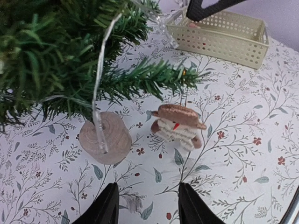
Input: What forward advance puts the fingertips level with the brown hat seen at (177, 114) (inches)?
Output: roughly 3.2 inches
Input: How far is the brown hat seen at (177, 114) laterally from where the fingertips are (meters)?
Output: 0.029 meters to the right
